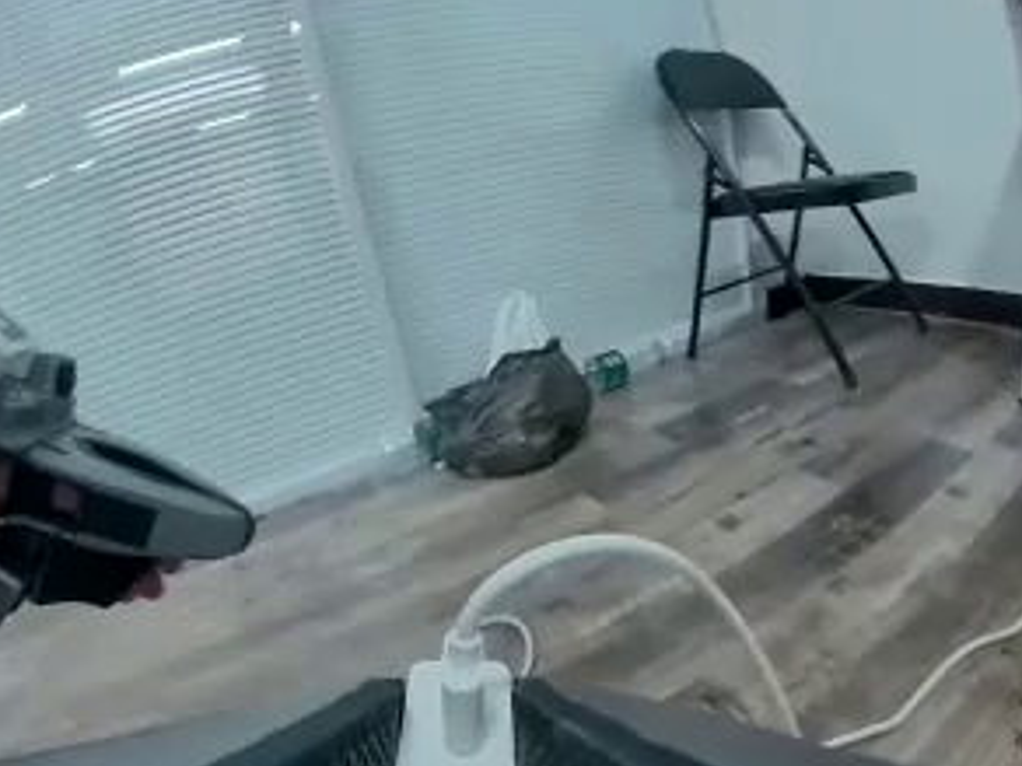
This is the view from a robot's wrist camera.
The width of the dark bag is 8 inches.
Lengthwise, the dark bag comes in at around 13 inches.
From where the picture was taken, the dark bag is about 39 inches away.
